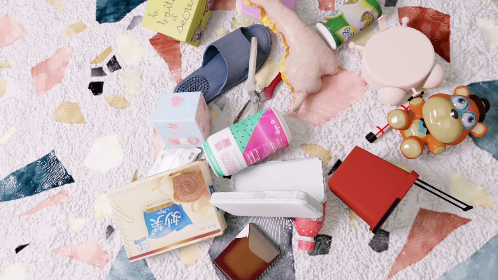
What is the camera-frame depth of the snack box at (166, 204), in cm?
72.8
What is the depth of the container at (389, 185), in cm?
62.4
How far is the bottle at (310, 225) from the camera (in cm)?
68.7
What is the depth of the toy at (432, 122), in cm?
66.5
